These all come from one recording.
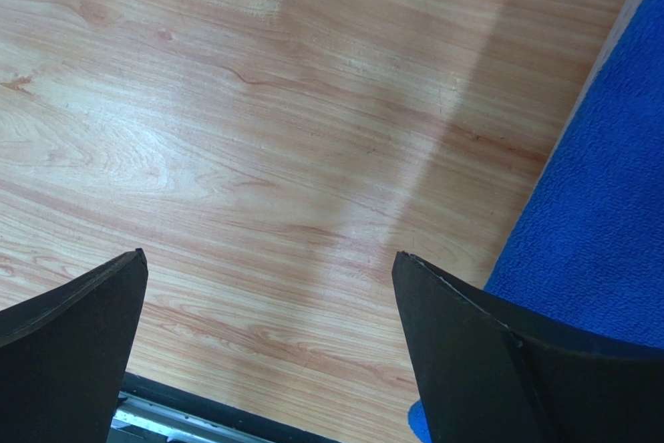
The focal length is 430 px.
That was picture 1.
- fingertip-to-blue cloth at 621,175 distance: 13 cm.
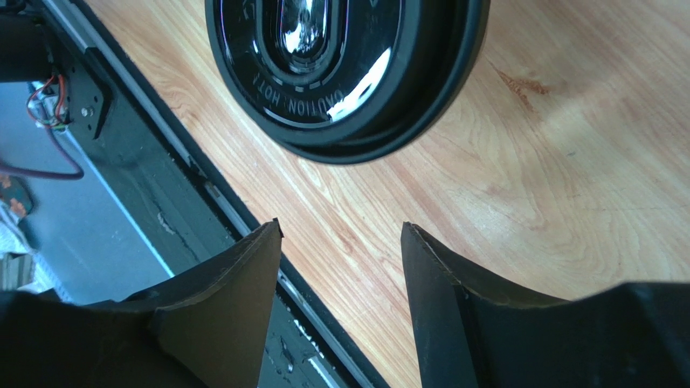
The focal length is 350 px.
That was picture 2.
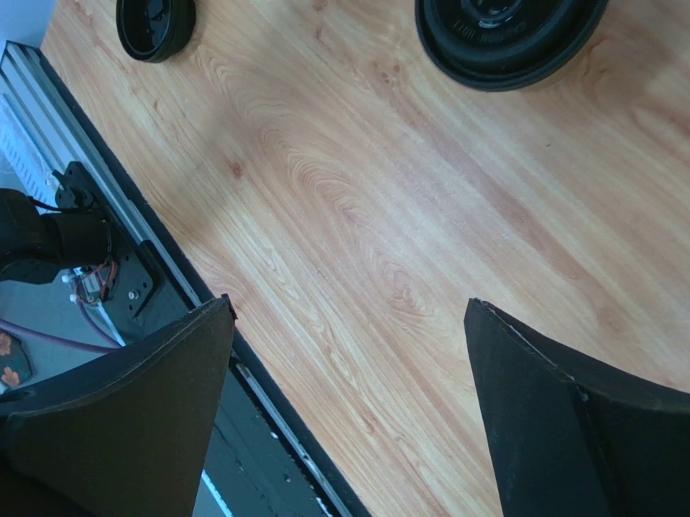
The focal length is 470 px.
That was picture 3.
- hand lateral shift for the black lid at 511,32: 7 cm right.
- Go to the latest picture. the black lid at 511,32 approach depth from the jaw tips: 13 cm.
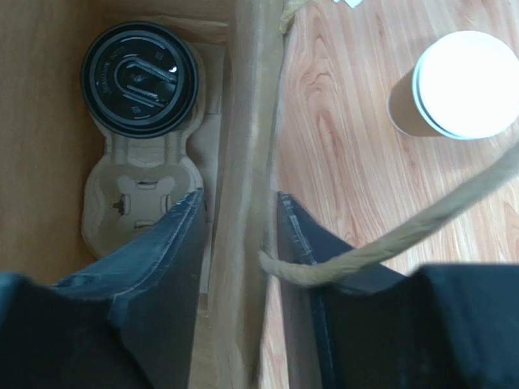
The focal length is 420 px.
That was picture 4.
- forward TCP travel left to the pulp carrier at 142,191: 13 cm.
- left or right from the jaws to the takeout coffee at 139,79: Left.
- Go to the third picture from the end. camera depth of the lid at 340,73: 10 cm.
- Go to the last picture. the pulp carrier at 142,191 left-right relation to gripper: Left.
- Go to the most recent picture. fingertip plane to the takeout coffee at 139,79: 16 cm.
